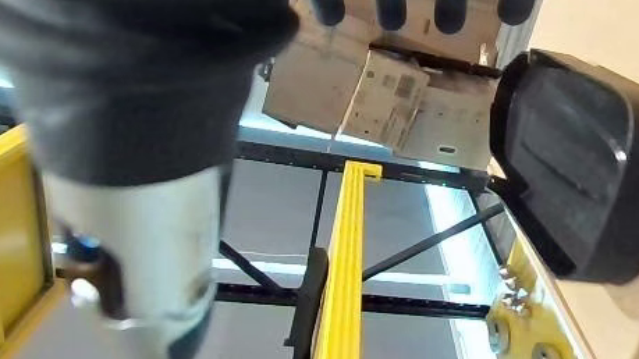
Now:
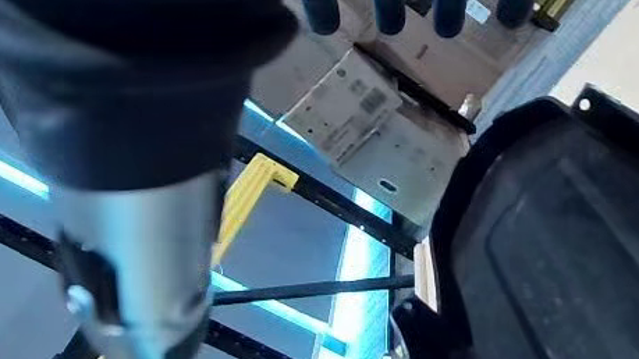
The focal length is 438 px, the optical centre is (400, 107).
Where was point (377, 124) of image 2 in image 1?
[417, 103]
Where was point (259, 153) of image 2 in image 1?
[347, 161]
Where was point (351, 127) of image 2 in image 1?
[397, 115]
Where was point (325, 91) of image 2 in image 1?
[363, 95]
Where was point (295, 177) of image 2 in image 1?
[380, 167]
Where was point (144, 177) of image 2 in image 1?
on the gripper
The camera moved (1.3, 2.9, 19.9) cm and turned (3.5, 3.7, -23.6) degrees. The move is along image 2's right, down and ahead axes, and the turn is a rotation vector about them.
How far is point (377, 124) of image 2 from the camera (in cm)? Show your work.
Same point in image 1: (417, 103)
Lens distortion: small
Without the rotation = (417, 103) rotated by (-3.5, -3.7, 23.6) degrees = (384, 130)
Shift in x = 384 − 377 = 7 px, too small to triangulate
Depth by eye ≈ 132.5 cm
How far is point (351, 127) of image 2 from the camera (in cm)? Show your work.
Same point in image 1: (397, 115)
Lens distortion: small
Without the rotation = (397, 115) rotated by (-3.5, -3.7, 23.6) degrees = (361, 133)
Shift in x = 361 − 351 = 10 px
Pixels from centre = 361 − 400 = -39 px
Depth = (focal length × move right − pixels from centre × move ahead) / shift = (438 × 1.3 − (-39) × 19.9) / 10 = (569.4 − (-776.1)) / 10 = 1345.5 / 10 = 134.6 cm
